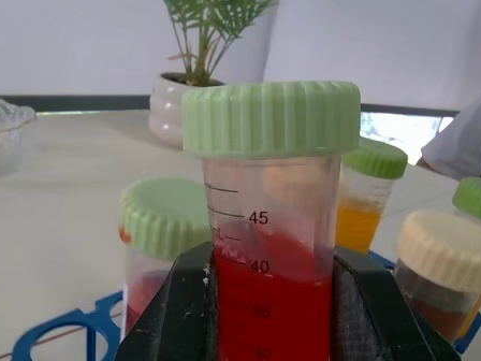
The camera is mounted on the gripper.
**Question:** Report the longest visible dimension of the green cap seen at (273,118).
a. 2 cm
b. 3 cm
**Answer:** b. 3 cm

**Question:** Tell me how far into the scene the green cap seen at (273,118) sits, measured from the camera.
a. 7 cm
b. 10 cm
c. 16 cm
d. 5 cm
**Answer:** a. 7 cm

